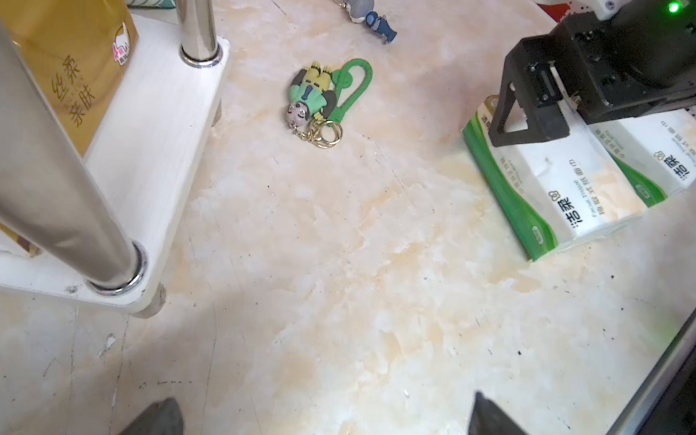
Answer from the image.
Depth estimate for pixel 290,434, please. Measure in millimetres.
About 227 millimetres.

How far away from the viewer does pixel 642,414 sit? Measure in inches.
11.6 inches.

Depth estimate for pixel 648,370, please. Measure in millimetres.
I'd estimate 314 millimetres.

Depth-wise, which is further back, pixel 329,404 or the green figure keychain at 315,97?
The green figure keychain at 315,97 is deeper.

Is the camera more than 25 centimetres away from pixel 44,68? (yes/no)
No

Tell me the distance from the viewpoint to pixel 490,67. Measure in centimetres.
43.5 centimetres.

